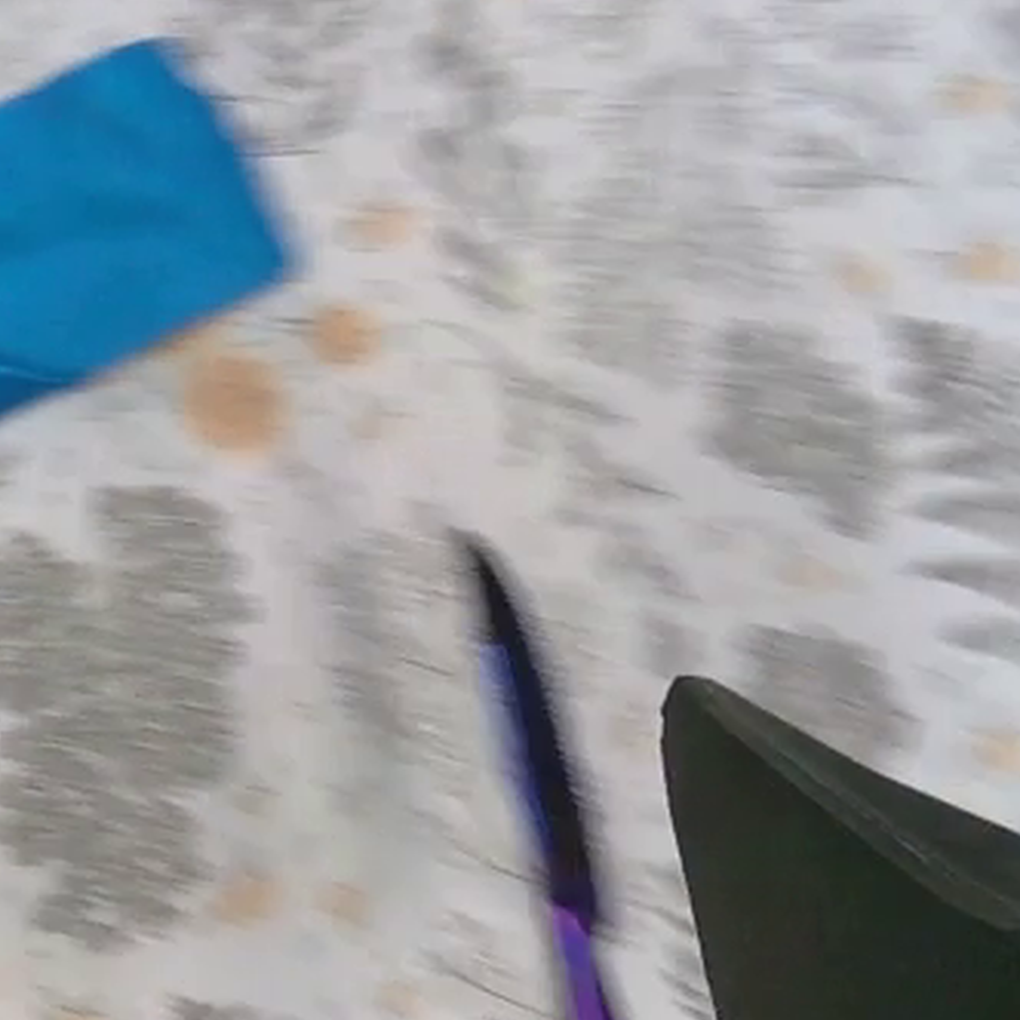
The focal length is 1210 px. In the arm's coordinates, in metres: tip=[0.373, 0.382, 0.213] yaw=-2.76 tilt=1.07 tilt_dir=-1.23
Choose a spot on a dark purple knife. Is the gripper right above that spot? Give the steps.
Dark purple knife: at (511, 677)
Where the gripper would land: (282, 757)
Gap right in the image ≈ 0.066 m
Gap up in the image ≈ 0.023 m
Image right, in the arm's axes = (cos(yaw), sin(yaw)) = (cos(-2.76), sin(-2.76)) = (-0.928, -0.372)
Image up, in the arm's axes = (-sin(yaw), cos(yaw)) = (0.372, -0.928)
Move = gap right × image right + gap up × image up = 0.066 × (-0.928, -0.372) + 0.023 × (0.372, -0.928) = (-0.053, -0.046) m
Goal = tip + move = (0.373, 0.382) + (-0.053, -0.046) = (0.320, 0.336) m
Length of the move = √((-0.053)² + (-0.046)²) = 0.070 m
Lined up (within 0.02 m)? 0.070 ≥ 0.02, so no
